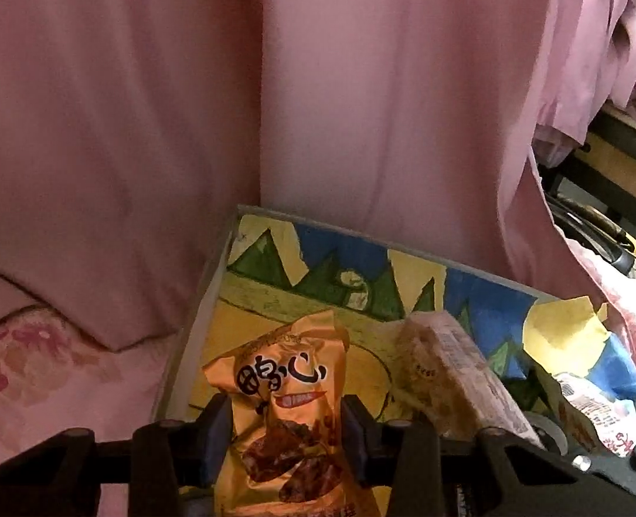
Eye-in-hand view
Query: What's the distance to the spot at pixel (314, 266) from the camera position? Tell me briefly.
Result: Somewhere near 328 millimetres.
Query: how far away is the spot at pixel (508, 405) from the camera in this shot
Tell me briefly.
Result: The camera is 207 millimetres from the spot at pixel (508, 405).
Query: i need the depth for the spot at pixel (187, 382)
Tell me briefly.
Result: 200 millimetres, roughly.
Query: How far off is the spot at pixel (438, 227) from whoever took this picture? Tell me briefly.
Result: 394 millimetres or so.
